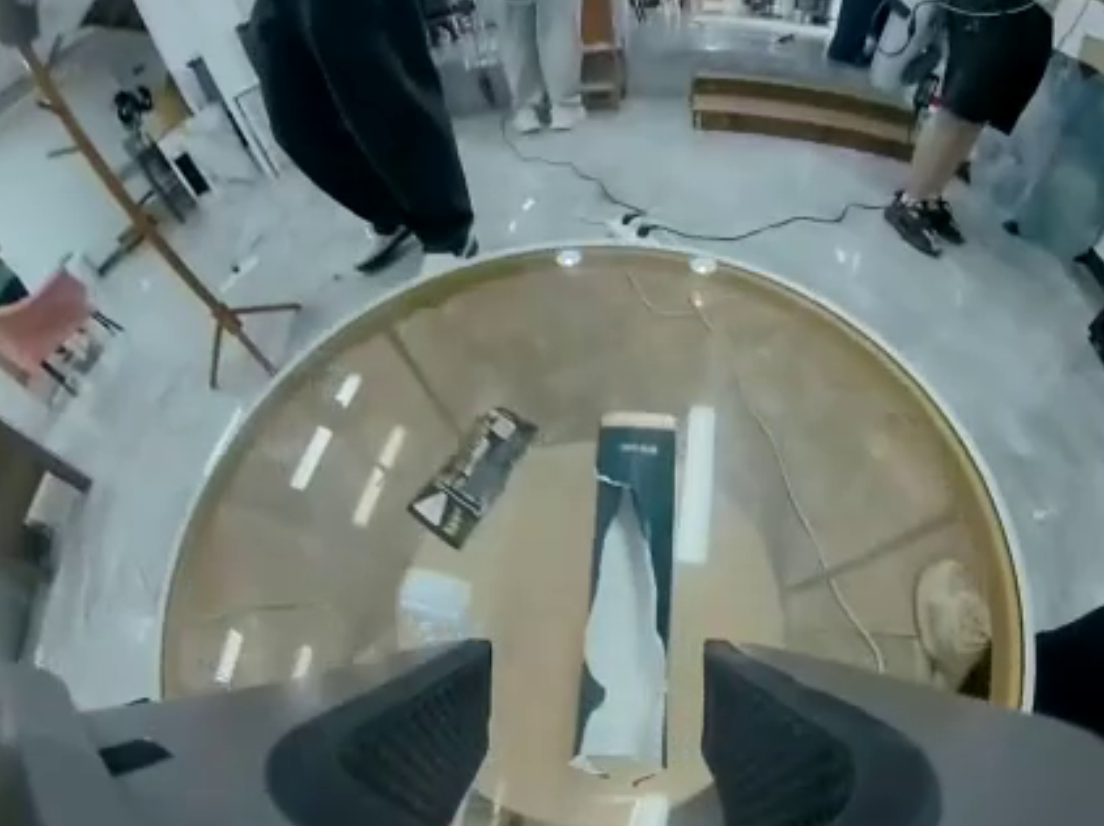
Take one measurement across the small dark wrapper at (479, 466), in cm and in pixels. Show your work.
Actual size: about 9.1 cm
Opposite edges: (430, 532), (518, 415)
Size in the image = sqrt((518 - 430)^2 + (532 - 415)^2) = 146 px
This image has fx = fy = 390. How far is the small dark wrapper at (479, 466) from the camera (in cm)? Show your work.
Depth = focal length * actual size / size in the image = 390 * 9.1 / 146 = 24.3 cm
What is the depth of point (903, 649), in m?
0.520
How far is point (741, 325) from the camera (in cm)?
34.1
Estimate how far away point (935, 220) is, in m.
1.058
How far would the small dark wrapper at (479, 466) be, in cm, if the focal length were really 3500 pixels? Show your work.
Depth = focal length * actual size / size in the image = 3500 * 9.1 / 146 = 218.2 cm
